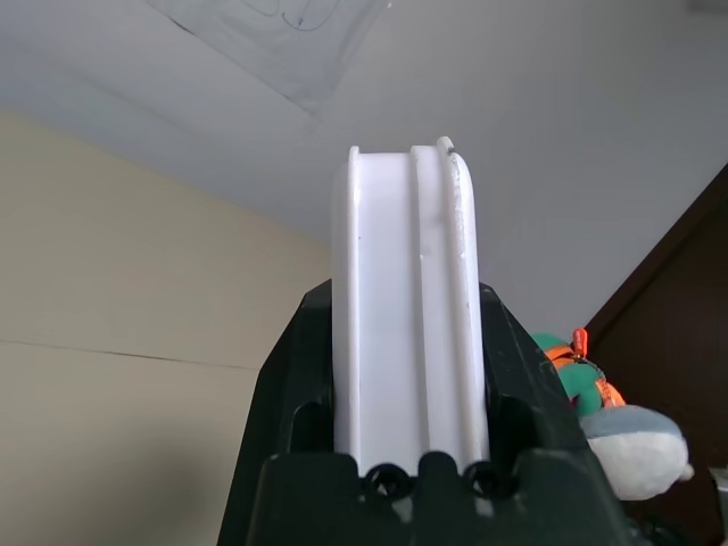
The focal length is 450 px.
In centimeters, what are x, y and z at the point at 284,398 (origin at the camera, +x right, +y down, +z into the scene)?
(-1.4, 2.1, 7.7)

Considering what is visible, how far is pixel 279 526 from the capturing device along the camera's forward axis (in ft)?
0.190

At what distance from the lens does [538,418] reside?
7.3 cm

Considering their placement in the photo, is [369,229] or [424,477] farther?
[369,229]

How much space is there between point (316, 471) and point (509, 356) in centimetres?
4.1

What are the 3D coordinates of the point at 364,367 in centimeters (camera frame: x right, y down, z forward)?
(0.0, 1.7, 8.2)

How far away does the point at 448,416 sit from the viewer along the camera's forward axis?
0.078m

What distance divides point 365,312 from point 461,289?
0.060 ft

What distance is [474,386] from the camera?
0.260ft

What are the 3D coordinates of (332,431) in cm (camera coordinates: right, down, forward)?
(-0.6, 2.8, 8.0)

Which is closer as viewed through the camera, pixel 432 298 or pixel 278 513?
pixel 278 513

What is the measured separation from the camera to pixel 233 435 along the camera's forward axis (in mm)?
447

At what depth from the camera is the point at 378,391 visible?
8.1cm

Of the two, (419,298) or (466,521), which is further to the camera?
(419,298)

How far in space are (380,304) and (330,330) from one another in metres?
0.014

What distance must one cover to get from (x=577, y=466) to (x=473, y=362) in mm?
23

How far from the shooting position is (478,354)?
0.268ft

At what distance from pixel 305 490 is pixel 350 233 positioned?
46 millimetres

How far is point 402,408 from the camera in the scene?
7.9cm

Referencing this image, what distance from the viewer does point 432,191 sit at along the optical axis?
0.091m
